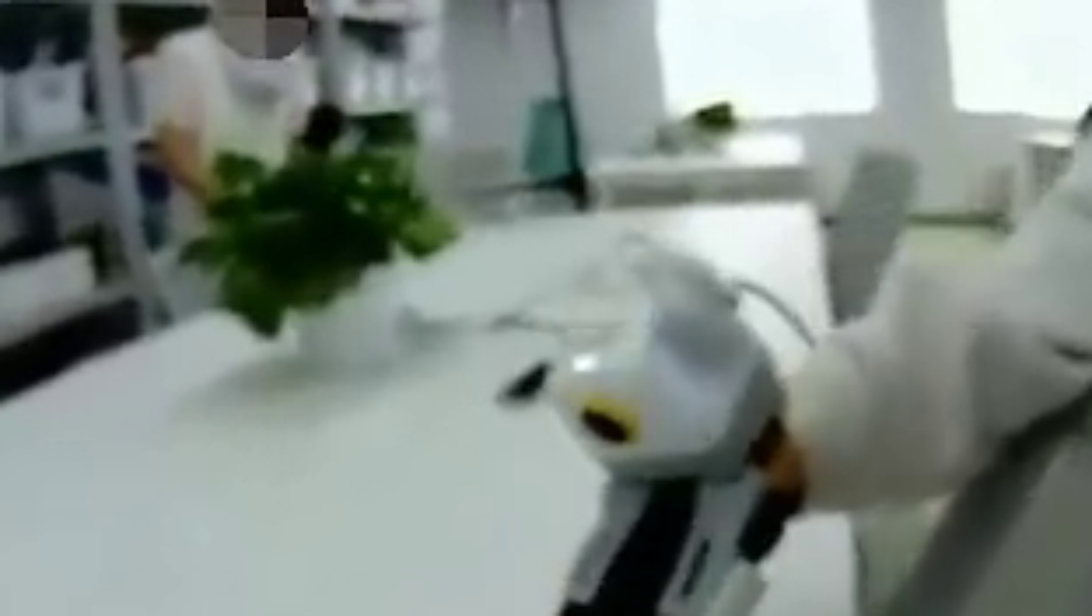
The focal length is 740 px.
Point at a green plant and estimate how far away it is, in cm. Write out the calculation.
Position in the image: (295, 232)
Opposite edges: (205, 268), (407, 163)
Apparent size = √((407 - 205)² + (268 - 163)²) = 228 px
Actual size ≈ 28.7 cm
Distance from the camera = focal length · actual size / apparent size = 740 · 28.7 / 228 = 93.1 cm
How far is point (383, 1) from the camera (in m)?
4.02
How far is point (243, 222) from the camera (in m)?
0.86
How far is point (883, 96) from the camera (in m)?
4.37
